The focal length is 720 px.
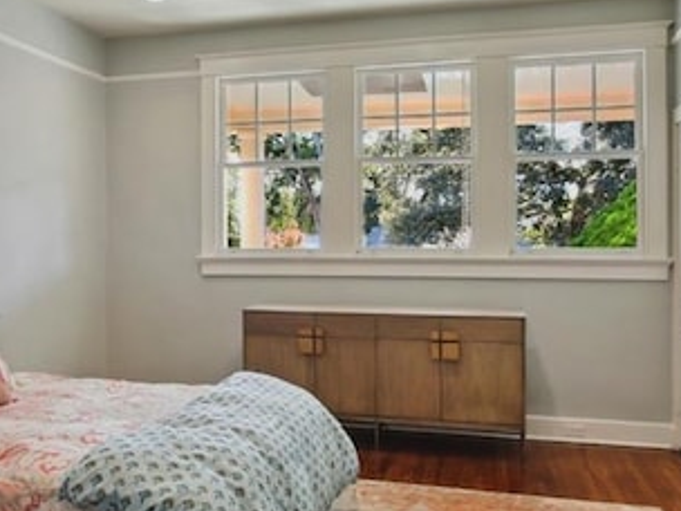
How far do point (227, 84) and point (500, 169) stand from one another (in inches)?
82.9

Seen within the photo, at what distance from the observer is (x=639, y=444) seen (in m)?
4.76

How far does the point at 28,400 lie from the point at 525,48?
3735 mm

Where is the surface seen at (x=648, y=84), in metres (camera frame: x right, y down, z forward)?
(1.95, -1.10, 4.77)

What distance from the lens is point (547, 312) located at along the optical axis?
4870 millimetres

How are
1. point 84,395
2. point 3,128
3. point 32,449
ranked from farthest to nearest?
point 3,128 > point 84,395 > point 32,449

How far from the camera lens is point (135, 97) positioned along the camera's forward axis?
5430mm

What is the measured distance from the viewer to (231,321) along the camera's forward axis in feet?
17.3

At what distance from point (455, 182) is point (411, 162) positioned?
34 cm

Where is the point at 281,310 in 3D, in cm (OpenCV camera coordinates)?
(-41, 37, 480)

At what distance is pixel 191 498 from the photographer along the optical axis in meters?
1.97

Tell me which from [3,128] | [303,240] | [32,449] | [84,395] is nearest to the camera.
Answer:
[32,449]

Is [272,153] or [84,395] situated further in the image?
[272,153]

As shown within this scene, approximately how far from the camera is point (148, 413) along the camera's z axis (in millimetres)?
2825

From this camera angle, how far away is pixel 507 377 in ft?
14.7

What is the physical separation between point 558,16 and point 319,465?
346cm

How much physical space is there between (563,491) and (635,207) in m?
1.99

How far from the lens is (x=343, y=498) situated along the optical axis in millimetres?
3413

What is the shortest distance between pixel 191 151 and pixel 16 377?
239 centimetres

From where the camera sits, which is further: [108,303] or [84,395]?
[108,303]

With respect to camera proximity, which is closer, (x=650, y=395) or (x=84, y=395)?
(x=84, y=395)

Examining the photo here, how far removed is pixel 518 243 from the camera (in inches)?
195

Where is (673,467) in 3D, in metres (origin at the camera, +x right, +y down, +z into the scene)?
(1.90, 1.22, 4.35)
